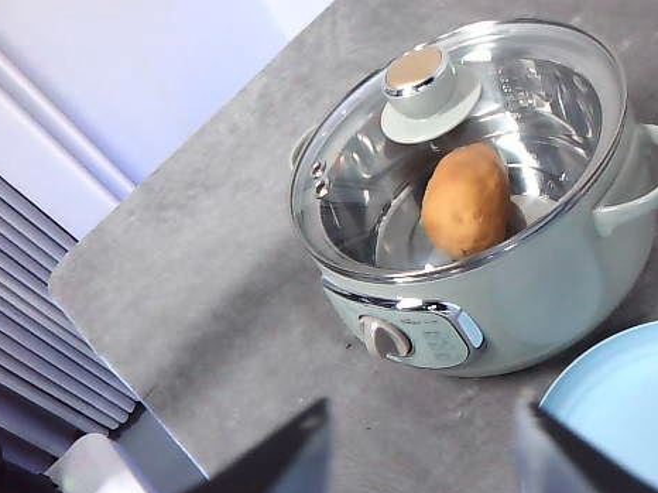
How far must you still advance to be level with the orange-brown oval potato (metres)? 0.313 m
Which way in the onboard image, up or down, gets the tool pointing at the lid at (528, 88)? up
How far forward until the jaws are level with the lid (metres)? 0.381 m
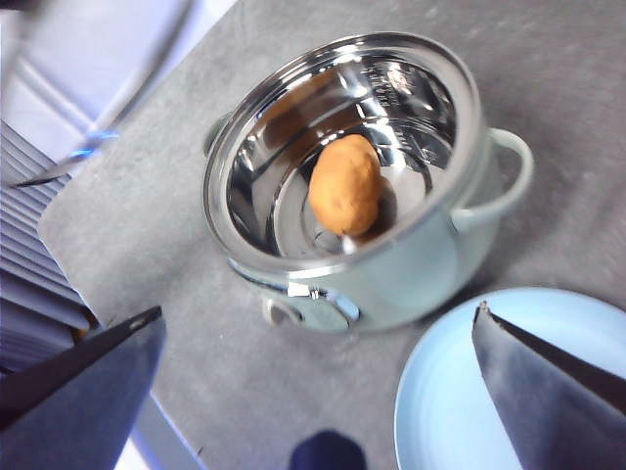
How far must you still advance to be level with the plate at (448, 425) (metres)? 0.145 m
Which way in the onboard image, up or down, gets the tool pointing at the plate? down
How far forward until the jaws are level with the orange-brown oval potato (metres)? 0.241 m
